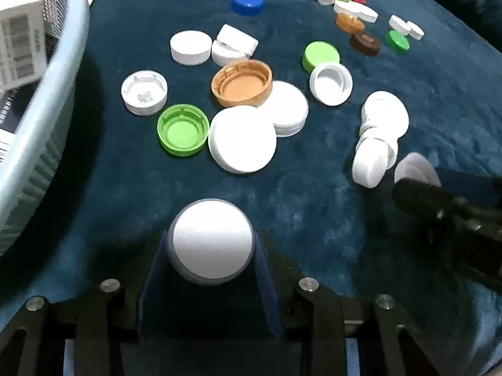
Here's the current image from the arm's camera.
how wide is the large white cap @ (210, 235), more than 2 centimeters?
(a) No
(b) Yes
(b) Yes
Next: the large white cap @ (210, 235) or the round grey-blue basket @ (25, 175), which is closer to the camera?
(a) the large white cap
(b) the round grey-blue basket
(b) the round grey-blue basket
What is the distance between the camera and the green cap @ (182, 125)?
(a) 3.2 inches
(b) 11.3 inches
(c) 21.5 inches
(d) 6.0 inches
(d) 6.0 inches
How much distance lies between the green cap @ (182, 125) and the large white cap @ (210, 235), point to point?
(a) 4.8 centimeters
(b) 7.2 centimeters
(b) 7.2 centimeters
